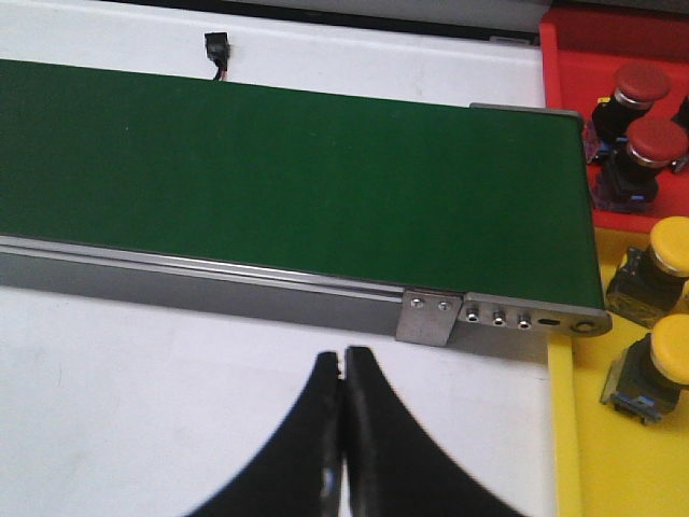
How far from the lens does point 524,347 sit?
35.2 centimetres

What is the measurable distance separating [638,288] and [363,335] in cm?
17.6

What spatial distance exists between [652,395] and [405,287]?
147 millimetres

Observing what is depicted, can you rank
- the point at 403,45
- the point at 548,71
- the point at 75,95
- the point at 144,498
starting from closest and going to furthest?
the point at 144,498 → the point at 75,95 → the point at 548,71 → the point at 403,45

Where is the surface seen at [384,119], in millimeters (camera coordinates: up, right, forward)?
(88, 30, 369)

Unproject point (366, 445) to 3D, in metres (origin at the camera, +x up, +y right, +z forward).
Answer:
(-0.029, 0.004, 0.077)

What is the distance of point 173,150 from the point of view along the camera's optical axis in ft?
1.157

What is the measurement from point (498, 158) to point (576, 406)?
16.3 centimetres

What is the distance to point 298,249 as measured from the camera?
31.2cm

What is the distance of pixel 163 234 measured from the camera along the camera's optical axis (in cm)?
31.7

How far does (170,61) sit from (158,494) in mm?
379

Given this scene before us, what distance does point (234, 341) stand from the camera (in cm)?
35.6

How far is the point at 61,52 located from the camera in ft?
1.688

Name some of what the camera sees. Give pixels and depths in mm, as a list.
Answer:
- red tray [560,65]: 502 mm
- green conveyor belt [281,183]: 338 mm
- yellow tray [576,432]: 297 mm
- white desk [141,389]: 339 mm

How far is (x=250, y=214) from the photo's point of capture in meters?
0.325

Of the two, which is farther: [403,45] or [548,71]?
[403,45]

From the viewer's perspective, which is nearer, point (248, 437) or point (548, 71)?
point (248, 437)

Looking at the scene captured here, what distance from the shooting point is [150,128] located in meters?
0.363
